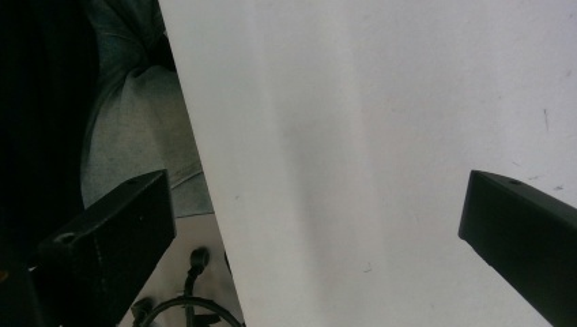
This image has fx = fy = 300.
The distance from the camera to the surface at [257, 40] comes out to 20.5 cm.
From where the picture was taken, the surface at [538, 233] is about 7.0 cm away.
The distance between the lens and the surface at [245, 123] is 21.1 cm.
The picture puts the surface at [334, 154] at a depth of 20.7 cm.
